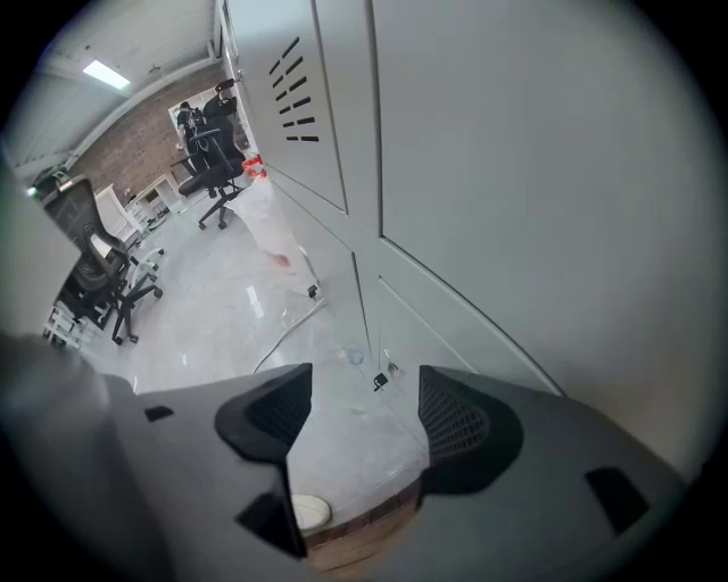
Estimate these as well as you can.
### Can you tell how far the surface at (247, 179) is from the camera?
1.334 m

### Can you tell how far the bottom locker door at (427, 324) is from the camera?
0.096 m

### Can you tell how far the surface at (347, 272) is from the camera?
0.175 m

